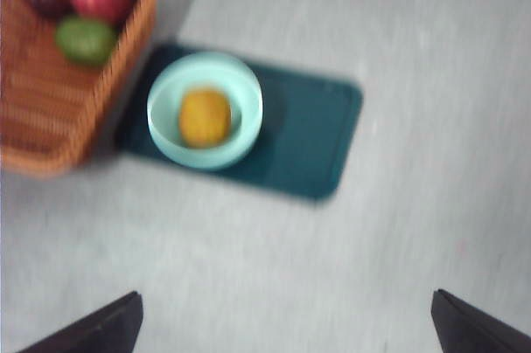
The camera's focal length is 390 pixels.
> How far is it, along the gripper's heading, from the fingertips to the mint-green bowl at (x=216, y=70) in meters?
0.357
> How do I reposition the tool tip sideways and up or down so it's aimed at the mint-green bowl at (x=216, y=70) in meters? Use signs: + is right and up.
[-0.078, 0.057]
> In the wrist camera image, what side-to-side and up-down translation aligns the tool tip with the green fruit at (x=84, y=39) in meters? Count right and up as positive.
[-0.226, 0.088]
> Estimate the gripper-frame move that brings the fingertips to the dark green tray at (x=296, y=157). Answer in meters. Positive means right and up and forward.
[0.010, -0.036, 0.334]
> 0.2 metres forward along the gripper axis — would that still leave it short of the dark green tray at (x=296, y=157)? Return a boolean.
True
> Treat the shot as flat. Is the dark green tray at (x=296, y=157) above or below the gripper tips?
Above
